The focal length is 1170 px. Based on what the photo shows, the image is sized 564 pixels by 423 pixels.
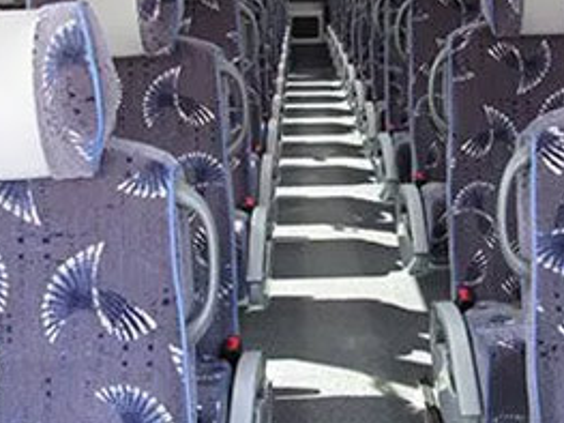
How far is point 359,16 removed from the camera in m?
10.2

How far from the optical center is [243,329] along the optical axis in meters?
5.26

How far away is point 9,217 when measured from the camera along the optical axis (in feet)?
6.46

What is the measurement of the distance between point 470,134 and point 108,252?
2.08 m

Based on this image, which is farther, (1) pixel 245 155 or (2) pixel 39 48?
(1) pixel 245 155

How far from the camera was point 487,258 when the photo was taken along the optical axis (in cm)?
386

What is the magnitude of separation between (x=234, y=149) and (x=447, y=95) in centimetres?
92

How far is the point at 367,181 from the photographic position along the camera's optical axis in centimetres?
844

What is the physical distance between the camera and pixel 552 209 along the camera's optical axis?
2.22 m

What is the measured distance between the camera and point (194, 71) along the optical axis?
346 centimetres

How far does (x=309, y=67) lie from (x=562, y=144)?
15154mm

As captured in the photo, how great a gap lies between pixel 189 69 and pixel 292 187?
4.95 meters

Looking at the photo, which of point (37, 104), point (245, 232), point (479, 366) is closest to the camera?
point (37, 104)

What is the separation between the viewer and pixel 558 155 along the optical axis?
222 cm

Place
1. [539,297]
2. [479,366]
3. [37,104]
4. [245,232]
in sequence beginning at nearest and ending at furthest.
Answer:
[37,104]
[539,297]
[479,366]
[245,232]

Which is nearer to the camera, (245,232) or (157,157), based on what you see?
(157,157)

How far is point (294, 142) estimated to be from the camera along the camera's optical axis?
10.4 metres

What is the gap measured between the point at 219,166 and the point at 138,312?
1.54 metres

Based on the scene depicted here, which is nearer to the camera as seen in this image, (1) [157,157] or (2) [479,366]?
(1) [157,157]

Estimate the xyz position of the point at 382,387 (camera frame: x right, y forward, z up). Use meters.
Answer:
(0.39, 4.50, -0.67)

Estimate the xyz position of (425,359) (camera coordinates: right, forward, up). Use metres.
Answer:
(0.59, 4.79, -0.60)

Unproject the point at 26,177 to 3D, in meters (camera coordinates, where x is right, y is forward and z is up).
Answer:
(-0.42, 1.94, 0.06)

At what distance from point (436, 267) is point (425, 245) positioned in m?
0.79
